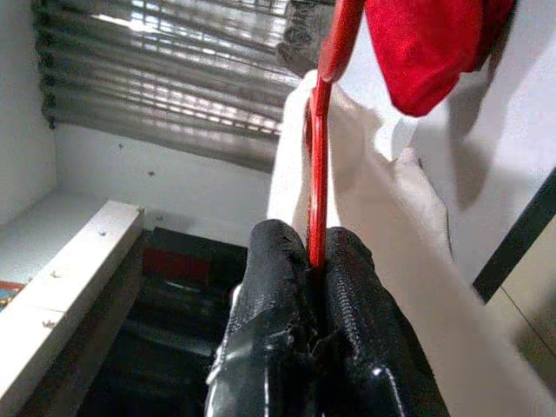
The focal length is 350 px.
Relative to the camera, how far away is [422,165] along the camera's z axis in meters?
0.293

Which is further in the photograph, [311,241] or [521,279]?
[521,279]

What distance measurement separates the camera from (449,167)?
0.252 meters

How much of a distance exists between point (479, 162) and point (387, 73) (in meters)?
0.082

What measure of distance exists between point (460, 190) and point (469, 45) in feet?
0.294

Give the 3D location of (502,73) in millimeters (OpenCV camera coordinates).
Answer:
(139, -82, 217)

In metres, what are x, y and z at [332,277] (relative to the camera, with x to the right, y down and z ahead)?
(0.011, 0.015, 0.072)

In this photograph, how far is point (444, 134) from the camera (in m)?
0.270

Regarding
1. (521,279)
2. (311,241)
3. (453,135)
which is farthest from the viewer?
(453,135)

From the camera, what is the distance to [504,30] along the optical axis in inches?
8.83

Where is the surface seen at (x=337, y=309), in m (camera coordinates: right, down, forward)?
(0.011, 0.019, 0.064)

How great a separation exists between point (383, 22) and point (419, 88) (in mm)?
52

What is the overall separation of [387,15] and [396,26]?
0.011 m

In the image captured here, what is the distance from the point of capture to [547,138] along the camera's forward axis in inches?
6.93

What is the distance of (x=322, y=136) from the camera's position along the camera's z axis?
84 mm

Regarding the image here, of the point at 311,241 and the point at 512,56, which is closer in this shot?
the point at 311,241

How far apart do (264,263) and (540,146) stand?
0.180 m

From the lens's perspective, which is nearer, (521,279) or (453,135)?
(521,279)

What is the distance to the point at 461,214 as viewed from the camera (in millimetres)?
226

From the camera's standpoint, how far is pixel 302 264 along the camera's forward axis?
73mm

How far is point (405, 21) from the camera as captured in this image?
216 millimetres

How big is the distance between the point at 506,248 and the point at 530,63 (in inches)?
4.15

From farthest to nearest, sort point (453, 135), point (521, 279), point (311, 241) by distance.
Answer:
point (453, 135), point (521, 279), point (311, 241)
